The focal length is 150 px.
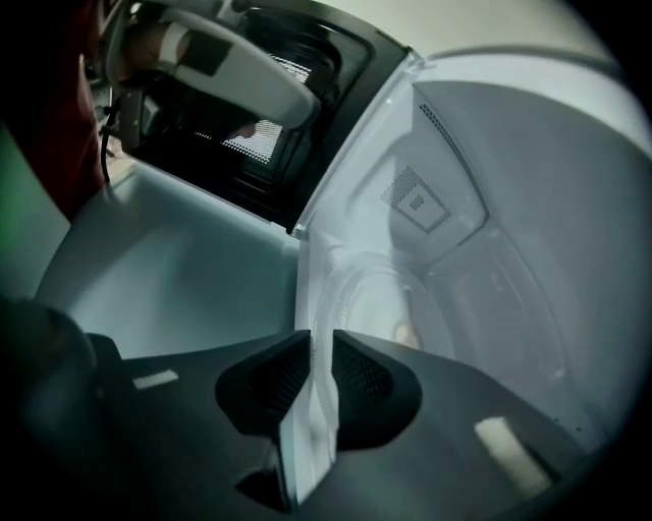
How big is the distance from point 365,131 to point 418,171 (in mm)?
92

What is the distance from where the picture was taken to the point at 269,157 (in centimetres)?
15.0

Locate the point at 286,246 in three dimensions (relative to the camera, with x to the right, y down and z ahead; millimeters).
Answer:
(-45, -11, 207)

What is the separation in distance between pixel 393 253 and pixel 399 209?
78mm

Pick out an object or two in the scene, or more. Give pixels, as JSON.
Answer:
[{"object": "turntable plate", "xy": [369, 302]}]

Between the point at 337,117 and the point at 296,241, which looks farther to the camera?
the point at 296,241

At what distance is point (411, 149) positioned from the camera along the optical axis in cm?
12.6

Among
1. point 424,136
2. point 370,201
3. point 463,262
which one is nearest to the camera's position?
point 424,136

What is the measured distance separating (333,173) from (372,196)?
64 millimetres

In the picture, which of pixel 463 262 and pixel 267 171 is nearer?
pixel 267 171

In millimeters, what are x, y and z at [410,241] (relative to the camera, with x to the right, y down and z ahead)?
(154, -22, 241)

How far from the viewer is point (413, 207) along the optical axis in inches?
7.77

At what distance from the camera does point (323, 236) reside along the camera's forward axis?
19.3 centimetres

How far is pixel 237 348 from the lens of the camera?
6.8 cm

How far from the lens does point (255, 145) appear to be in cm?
14.2

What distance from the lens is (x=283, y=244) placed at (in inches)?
8.11

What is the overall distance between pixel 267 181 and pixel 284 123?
0.347 ft

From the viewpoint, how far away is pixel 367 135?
0.112m
